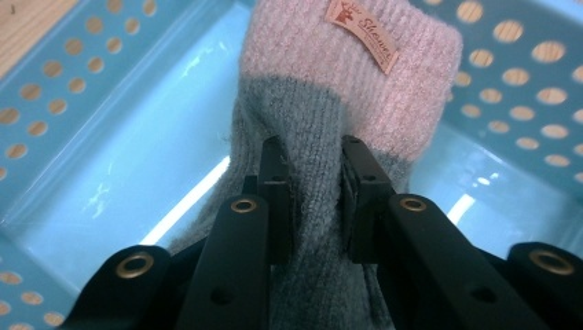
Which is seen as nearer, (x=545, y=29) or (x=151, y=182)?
(x=545, y=29)

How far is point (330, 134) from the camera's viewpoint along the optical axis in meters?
0.092

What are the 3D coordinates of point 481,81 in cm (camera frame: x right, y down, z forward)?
(8.6, -3.8, 13.4)

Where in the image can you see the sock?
(323, 117)

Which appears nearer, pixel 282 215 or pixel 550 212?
pixel 282 215

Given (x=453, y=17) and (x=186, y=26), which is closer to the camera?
(x=453, y=17)

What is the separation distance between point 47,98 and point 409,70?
167 millimetres

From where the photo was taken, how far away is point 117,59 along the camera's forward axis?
165 millimetres

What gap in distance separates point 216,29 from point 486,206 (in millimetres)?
192

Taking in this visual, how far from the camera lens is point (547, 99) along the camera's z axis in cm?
12.1

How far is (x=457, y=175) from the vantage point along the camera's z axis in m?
0.167

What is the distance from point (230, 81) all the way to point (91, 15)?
0.244ft

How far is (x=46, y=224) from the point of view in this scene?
0.164 m

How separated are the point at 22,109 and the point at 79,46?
4.0 cm

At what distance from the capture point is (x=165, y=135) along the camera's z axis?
0.176 meters

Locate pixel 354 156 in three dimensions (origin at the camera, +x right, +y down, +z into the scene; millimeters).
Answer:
(20, -3, 94)

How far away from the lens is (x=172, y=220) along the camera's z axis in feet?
0.545

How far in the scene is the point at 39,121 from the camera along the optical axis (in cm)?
14.8
